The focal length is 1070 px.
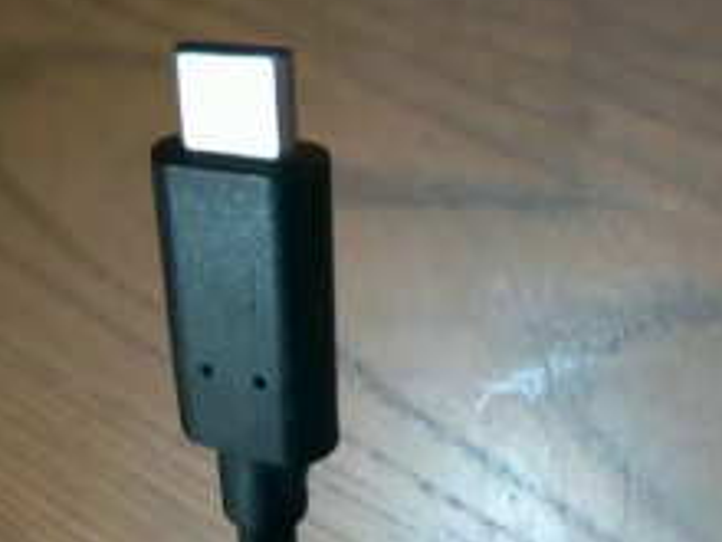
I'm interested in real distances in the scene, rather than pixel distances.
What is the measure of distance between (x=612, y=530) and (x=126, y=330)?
0.151 metres

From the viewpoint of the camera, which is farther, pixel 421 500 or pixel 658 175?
pixel 421 500

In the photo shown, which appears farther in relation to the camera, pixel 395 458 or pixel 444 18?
pixel 395 458

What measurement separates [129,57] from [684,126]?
15.6cm

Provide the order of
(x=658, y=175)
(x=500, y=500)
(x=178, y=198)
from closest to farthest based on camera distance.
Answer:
(x=178, y=198), (x=658, y=175), (x=500, y=500)

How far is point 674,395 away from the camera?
0.257m

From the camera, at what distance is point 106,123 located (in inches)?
12.44

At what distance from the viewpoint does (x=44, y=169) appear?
328mm

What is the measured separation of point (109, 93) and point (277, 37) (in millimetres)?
59

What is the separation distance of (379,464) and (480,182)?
8.2cm

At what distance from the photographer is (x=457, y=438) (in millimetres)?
281

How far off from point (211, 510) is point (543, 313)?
11.9 centimetres

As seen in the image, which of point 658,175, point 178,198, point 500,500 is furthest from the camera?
point 500,500

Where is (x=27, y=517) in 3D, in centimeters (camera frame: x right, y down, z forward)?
(-11.3, 8.3, 35.1)

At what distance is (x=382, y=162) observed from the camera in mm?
280

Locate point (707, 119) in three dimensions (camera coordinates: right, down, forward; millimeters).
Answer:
(76, -34, 246)

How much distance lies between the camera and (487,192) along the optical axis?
0.883 ft

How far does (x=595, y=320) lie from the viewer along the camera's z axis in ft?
0.860

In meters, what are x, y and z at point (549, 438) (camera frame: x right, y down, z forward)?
(0.046, 0.041, 0.270)

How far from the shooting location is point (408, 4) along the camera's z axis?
0.892ft

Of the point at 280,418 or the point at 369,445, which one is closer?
the point at 280,418

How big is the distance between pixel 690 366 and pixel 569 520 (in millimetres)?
49

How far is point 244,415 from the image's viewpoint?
0.279ft
